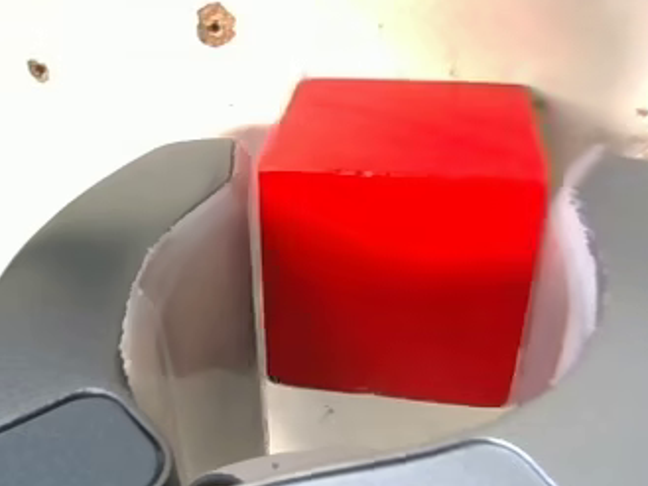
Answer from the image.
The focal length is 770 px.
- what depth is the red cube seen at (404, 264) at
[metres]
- 0.112 m
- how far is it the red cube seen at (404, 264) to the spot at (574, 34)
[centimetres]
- 5.4 cm
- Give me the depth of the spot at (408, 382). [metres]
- 0.122 m
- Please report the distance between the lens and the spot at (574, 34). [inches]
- 5.3 in
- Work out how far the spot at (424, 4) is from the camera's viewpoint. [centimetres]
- 13.5 cm
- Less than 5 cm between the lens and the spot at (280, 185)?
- no
